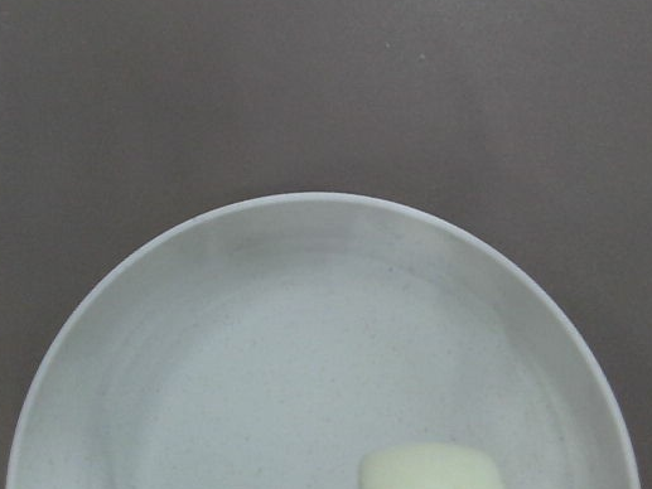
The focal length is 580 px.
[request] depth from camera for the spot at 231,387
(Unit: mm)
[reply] 215mm
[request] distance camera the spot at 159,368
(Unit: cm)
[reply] 21.5cm
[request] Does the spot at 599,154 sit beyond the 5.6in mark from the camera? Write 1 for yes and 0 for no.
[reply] 1
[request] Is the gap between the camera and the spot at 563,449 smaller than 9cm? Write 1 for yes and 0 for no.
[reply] 0
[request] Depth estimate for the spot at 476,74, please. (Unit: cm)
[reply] 22.4cm
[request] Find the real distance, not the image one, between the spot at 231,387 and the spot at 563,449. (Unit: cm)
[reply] 11.5cm
